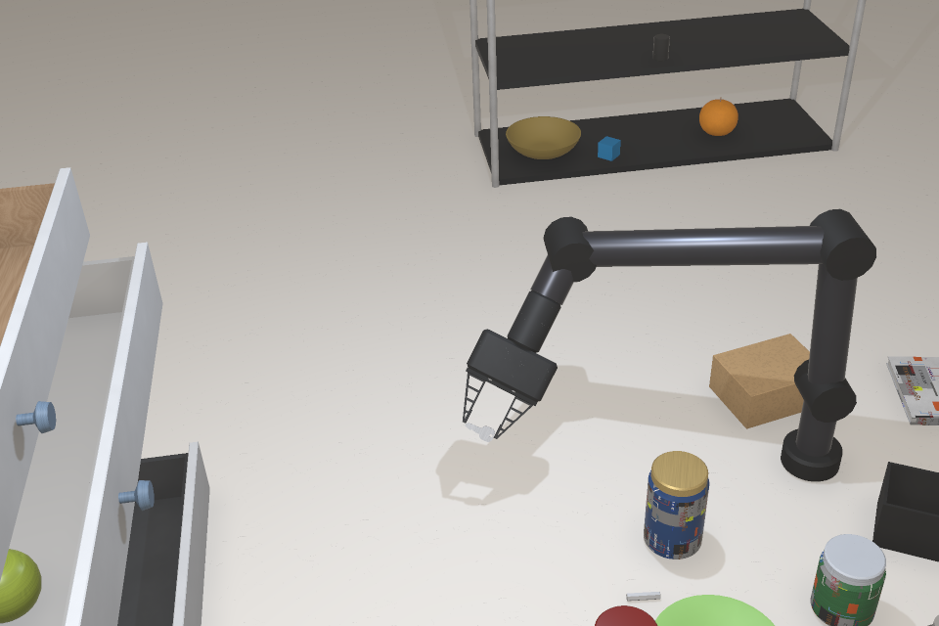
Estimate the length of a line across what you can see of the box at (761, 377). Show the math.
True size ≈ 11.9 cm
Endpoints: (752, 345), (774, 420)
Size in the image = √((774 − 752)² + (420 − 345)²) = 78 px
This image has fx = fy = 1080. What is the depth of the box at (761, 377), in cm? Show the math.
Depth = focal length × true size ÷ size in the image = 1080 × 11.9 ÷ 78 = 164.8 cm
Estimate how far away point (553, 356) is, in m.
1.73
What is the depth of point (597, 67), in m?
2.10
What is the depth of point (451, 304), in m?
1.85
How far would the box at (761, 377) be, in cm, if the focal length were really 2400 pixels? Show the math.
Depth = focal length × true size ÷ size in the image = 2400 × 11.9 ÷ 78 = 366.2 cm
